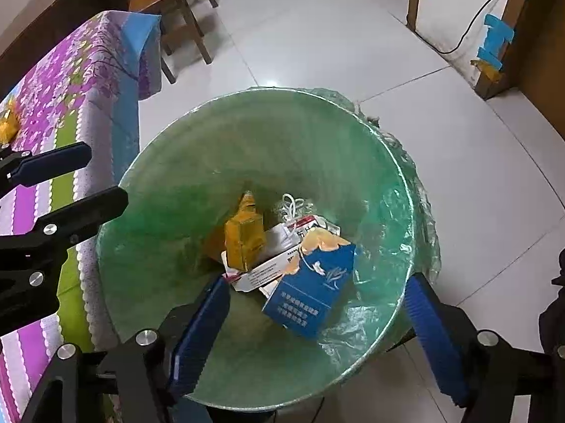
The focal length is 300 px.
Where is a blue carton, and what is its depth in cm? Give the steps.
Position in the image: (302, 301)
Opposite edges: (286, 327), (330, 250)
Apparent span = √((330 - 286)² + (327 - 250)²) = 89 px
Real span ≈ 8.5 cm
Distance from the camera = focal length · real span / apparent span = 300 · 8.5 / 89 = 28.7 cm
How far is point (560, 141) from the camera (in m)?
0.97
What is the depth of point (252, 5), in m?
1.54
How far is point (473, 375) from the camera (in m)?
0.06
